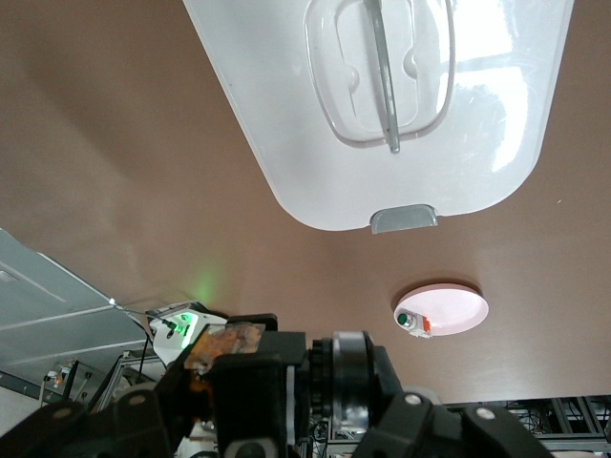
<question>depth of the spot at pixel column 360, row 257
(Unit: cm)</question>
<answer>approximately 66.1 cm</answer>
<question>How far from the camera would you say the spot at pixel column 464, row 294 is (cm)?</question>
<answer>approximately 70.9 cm</answer>
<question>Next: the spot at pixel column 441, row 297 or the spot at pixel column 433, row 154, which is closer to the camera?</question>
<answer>the spot at pixel column 433, row 154</answer>
